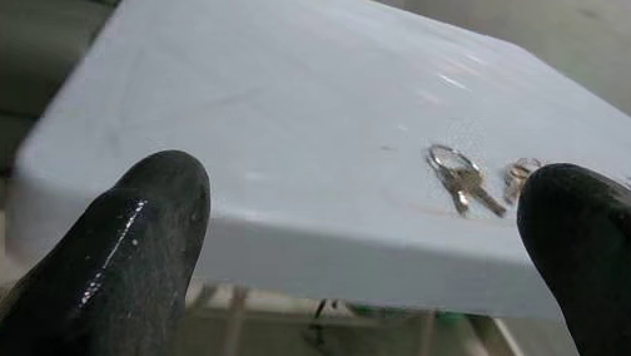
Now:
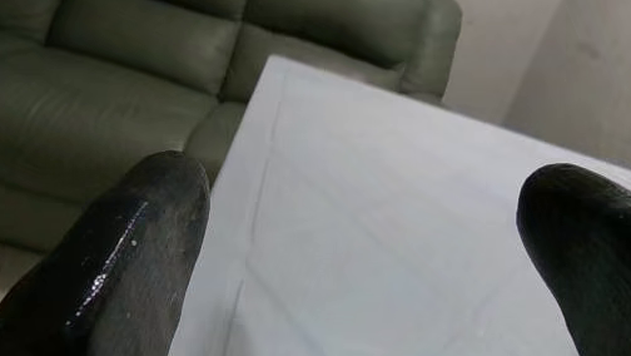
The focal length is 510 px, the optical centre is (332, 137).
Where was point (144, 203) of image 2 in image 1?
on the gripper
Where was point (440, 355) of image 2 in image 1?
[314, 99]
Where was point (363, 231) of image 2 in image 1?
[258, 45]
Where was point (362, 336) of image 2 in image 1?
[258, 87]
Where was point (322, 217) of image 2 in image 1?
[225, 35]
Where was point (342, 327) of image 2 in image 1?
[243, 82]
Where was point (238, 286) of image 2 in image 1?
[164, 59]
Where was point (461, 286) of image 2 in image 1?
[333, 75]
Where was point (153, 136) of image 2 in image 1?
[57, 37]
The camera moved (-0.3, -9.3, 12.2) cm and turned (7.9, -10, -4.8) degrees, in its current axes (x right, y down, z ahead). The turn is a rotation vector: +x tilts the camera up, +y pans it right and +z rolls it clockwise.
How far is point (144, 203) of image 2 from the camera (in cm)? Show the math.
Same point in image 1: it moves with the camera, so can't triangulate
Depth ~ 7.6 cm
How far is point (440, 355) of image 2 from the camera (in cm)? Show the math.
Same point in image 1: (314, 99)
Lens distortion: small
Corrected for the turn = (314, 99) rotated by (-7.9, 10, 4.8) degrees = (404, 172)
Disparity in y = 172 - 355 = -183 px
Pixels from centre = 172 - 137 = 35 px
Depth = (focal length * move down - pixels from centre * move ahead) / disparity = (510 * (-9.3) - 35 * 12.2) / (-183) = (-4743 - 427) / (-183) = -5170 / (-183) = 28.3 cm
